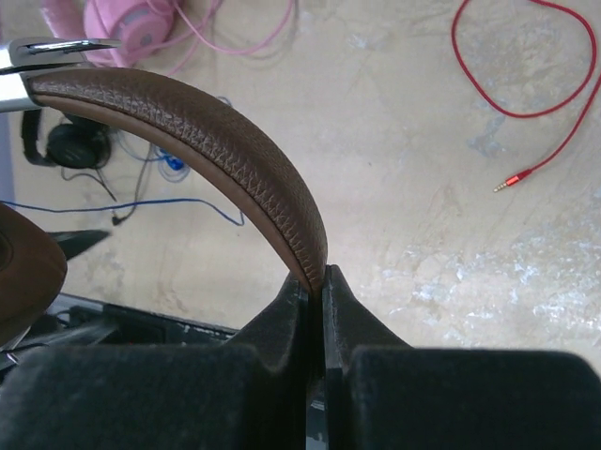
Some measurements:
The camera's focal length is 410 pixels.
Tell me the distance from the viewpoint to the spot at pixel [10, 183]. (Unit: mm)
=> 766 mm from the camera.
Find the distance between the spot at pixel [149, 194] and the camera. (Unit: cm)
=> 59.3 cm.
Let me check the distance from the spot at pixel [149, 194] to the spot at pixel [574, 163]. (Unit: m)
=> That's roughly 0.522 m.
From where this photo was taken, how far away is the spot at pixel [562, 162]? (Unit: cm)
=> 37.0 cm or so.
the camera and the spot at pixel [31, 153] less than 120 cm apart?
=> yes
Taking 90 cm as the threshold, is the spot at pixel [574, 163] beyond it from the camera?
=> no
